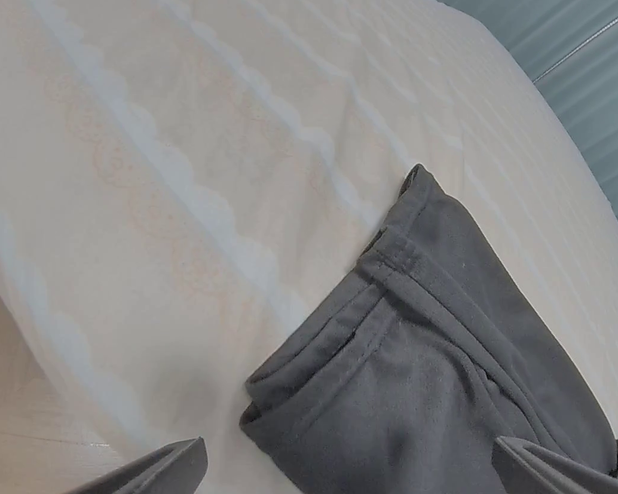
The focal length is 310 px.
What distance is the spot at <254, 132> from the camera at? The distance between the lens and the spot at <254, 132> is 162 mm.
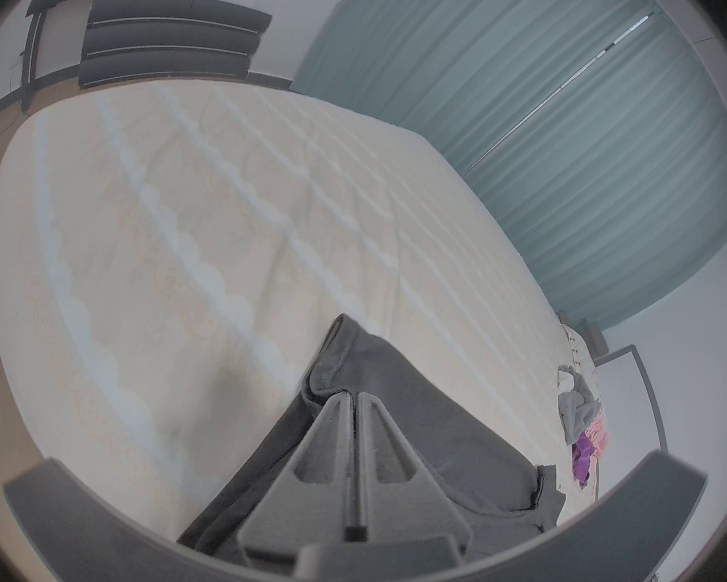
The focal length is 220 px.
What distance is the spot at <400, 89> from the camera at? The distance between the lens and the spot at <400, 89> is 1185 mm.
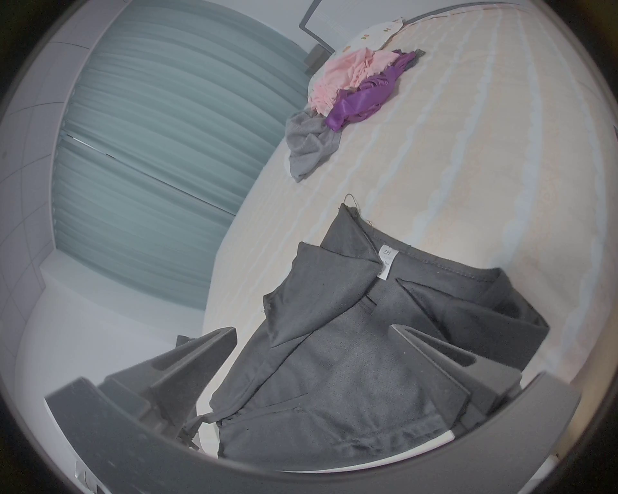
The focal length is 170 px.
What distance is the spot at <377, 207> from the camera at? The distance between the lens and the spot at <377, 207> is 191 mm.
